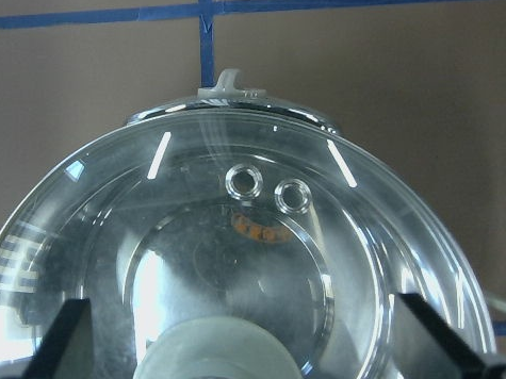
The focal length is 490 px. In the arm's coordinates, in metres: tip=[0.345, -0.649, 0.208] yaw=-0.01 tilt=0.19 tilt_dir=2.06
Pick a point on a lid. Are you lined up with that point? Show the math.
Lid: pixel (233, 216)
Where the gripper would land: (243, 244)
Offset right in the image ≈ -0.004 m
Offset up in the image ≈ 0.015 m
Image right, in the arm's axes = (cos(yaw), sin(yaw)) = (cos(-0.01), sin(-0.01)) = (1.000, -0.010)
Image up, in the arm's axes = (-sin(yaw), cos(yaw)) = (0.010, 1.000)
Move = offset right · image right + offset up · image up = -0.004 · (1.000, -0.010) + 0.015 · (0.010, 1.000) = (-0.004, 0.015) m
New position = tip + move = (0.345, -0.649) + (-0.004, 0.015) = (0.341, -0.634) m
Length of the move = √((-0.004)² + 0.015²) = 0.016 m
Lined up (within 0.02 m)? 0.016 < 0.02, so yes
